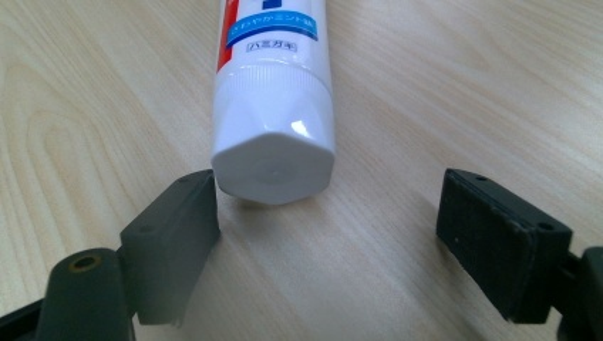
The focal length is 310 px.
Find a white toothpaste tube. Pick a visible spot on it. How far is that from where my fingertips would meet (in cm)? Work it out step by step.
Where the fingertips would meet: pixel (325, 188), depth ~ 11.2 cm
White toothpaste tube: pixel (273, 154), depth ~ 8.4 cm
Ahead = object depth - fingertip depth = 8.4 - 11.2 = -2.8 cm
Right of the fingertips ~ -1.6 cm
Down from the fingertips ~ -1.1 cm
Total distance = sqrt(ahead**2 + right**2 + down**2) = sqrt((-2.8)**2 + (-1.6)**2 + (-1.1)**2) = 3.4 cm
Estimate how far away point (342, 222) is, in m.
0.11
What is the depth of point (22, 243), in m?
0.11
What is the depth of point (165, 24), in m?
0.16
